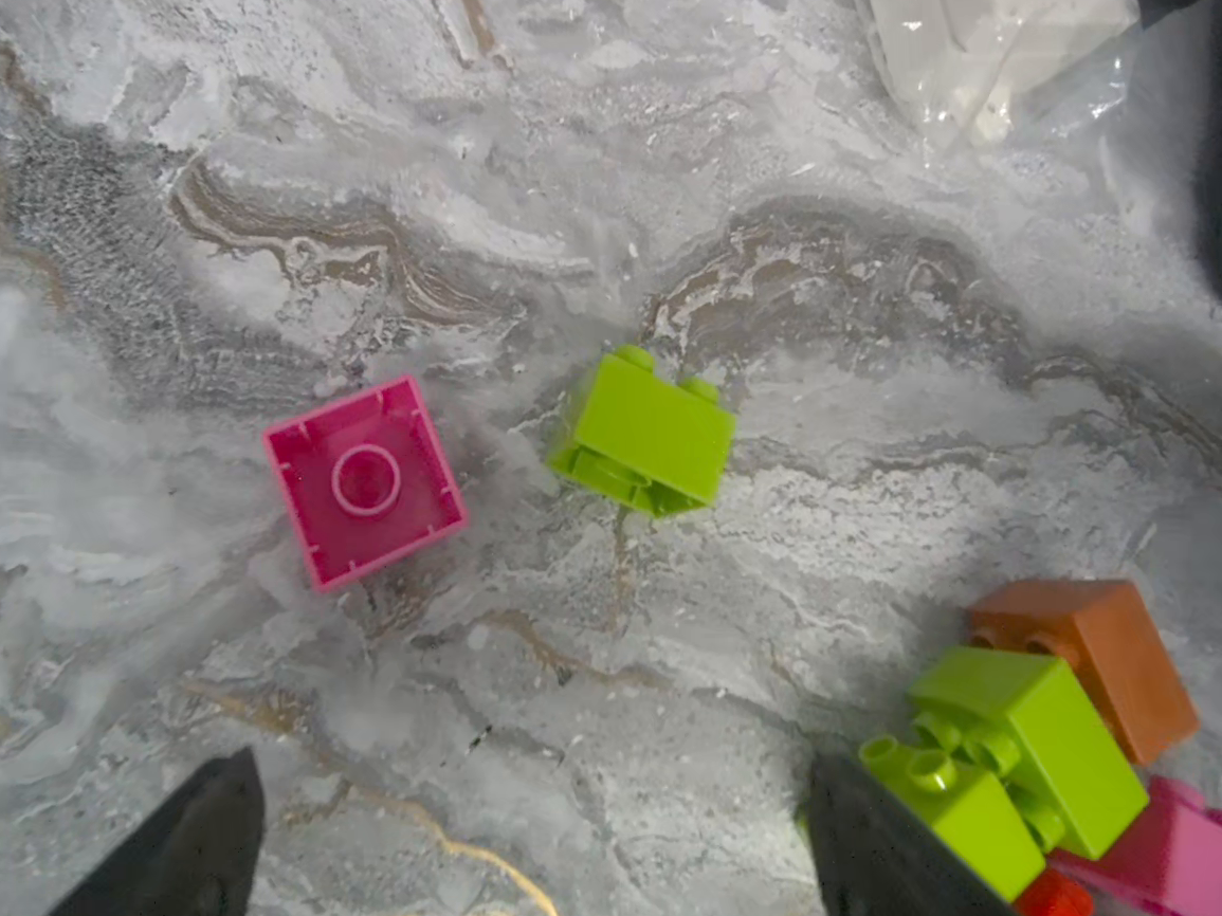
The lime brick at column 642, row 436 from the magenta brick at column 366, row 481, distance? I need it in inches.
2.3 inches
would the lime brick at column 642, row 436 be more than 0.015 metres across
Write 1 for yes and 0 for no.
1
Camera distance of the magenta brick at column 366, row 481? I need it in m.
0.146 metres
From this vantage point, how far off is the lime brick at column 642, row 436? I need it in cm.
14.5 centimetres
